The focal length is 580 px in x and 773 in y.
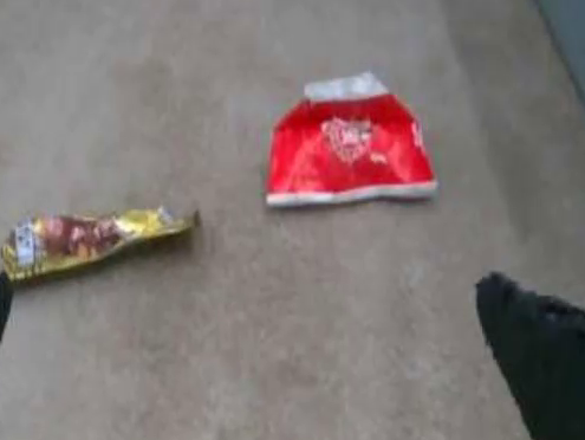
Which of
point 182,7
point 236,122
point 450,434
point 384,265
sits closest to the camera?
point 450,434

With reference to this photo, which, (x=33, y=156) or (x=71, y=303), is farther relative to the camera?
(x=33, y=156)

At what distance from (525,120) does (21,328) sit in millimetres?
554

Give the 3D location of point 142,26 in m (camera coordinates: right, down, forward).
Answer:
(-0.215, -0.206, 0.815)

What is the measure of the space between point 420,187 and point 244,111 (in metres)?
0.22

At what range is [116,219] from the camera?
54.3 cm

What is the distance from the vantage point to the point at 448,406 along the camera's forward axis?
1.475 feet

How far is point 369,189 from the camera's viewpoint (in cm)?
58.3

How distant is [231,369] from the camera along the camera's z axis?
45.9 cm

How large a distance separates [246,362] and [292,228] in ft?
0.44

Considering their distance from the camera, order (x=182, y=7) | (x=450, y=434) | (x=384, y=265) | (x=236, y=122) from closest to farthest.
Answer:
(x=450, y=434), (x=384, y=265), (x=236, y=122), (x=182, y=7)

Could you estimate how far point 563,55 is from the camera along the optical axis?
2.514 feet

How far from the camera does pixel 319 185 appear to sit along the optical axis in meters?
0.58

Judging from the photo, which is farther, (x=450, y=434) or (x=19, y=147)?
(x=19, y=147)

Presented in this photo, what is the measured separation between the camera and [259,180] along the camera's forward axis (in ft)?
2.00

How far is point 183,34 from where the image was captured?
31.53 inches

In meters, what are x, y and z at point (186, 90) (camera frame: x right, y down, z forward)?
(-0.134, -0.120, 0.713)

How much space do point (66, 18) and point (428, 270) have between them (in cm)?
59.8

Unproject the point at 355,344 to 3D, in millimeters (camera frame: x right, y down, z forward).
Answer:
(50, 78, 482)

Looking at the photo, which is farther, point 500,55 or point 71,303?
point 500,55

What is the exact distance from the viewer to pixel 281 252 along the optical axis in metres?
0.54

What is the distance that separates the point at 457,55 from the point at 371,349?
39.8cm

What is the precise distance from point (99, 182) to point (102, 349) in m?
0.18
